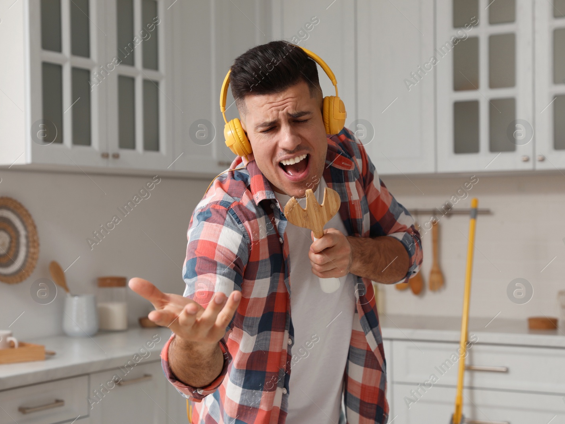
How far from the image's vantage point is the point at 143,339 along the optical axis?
2.51 meters

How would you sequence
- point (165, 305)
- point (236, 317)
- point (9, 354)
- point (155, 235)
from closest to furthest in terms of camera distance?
point (165, 305) < point (236, 317) < point (9, 354) < point (155, 235)

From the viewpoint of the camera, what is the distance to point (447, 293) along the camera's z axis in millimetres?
3056

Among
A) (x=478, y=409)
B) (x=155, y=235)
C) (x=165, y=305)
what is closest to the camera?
(x=165, y=305)

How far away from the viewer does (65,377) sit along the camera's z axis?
2.01 meters

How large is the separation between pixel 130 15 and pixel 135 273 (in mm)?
1249

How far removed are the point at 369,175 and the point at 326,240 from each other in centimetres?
39

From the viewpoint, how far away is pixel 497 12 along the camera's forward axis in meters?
2.68

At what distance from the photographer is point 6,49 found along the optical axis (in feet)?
7.05

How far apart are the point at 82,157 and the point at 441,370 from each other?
5.71 feet

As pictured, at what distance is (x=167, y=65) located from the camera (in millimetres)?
2619

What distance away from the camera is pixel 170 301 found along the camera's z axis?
0.81 meters

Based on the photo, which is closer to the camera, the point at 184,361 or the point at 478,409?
the point at 184,361

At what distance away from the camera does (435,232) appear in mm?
3048

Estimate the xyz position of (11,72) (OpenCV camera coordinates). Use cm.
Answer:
(-99, -51, 213)

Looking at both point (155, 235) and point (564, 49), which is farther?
point (155, 235)

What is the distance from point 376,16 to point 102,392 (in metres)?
2.10

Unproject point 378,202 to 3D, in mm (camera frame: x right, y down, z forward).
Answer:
(221, -22, 1344)

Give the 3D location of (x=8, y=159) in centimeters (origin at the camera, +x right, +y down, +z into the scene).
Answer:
(-101, -19, 215)

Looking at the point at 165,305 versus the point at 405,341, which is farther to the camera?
the point at 405,341

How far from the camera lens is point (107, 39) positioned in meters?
2.37

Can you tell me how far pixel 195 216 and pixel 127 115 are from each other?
155 cm

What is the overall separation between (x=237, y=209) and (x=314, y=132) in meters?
0.21
